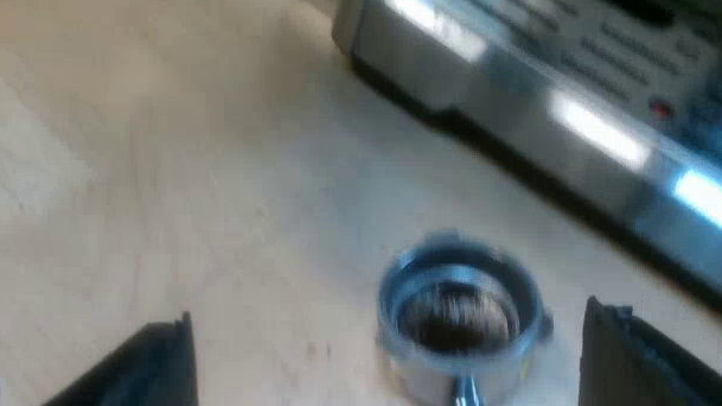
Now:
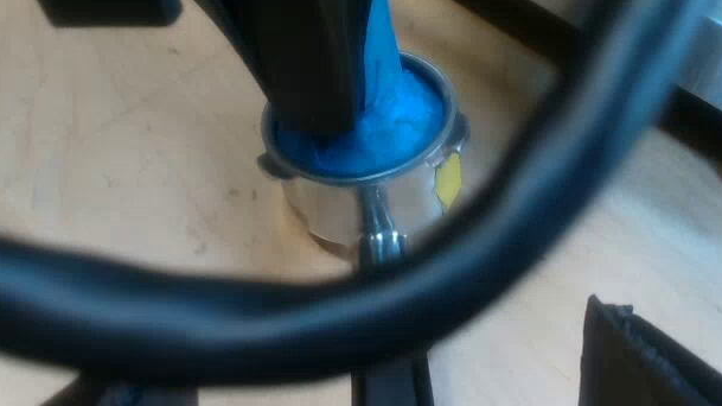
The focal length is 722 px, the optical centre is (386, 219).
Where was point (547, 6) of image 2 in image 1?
[585, 192]
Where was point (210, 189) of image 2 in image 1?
[292, 348]
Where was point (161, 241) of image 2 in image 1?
[251, 397]
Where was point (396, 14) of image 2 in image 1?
[450, 178]
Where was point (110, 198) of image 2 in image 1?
[208, 355]
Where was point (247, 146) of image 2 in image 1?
[322, 306]
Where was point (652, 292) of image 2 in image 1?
out of view
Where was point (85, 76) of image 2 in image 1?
[185, 234]
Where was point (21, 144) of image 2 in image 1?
[133, 299]
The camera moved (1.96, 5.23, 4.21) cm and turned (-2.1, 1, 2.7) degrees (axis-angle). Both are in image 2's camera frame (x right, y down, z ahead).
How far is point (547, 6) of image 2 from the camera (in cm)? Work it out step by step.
In image 1: (585, 192)
Lens distortion: small
With the camera's turn undone = (585, 192) rotated by (2.1, -1, -2.7) degrees = (570, 157)
Disparity in y = 157 - 6 = 151 px
Pixels from centre = 157 - 219 = -62 px
Depth = (focal length * move down - pixels from centre * move ahead) / disparity = (722 * 5.23 - (-62) * 4.21) / 151 = (3776.06 - (-261.02)) / 151 = 4037.08 / 151 = 26.7 cm
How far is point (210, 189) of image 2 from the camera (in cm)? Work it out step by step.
In image 1: (292, 348)
Lens distortion: small
With the camera's turn undone = (292, 348) rotated by (2.1, -1, -2.7) degrees = (285, 326)
Disparity in y = 326 - 189 = 137 px
Pixels from centre = 326 - 219 = 107 px
Depth = (focal length * move down - pixels from centre * move ahead) / disparity = (722 * 5.23 - 107 * 4.21) / 137 = (3776.06 - 450.47) / 137 = 3325.59 / 137 = 24.3 cm
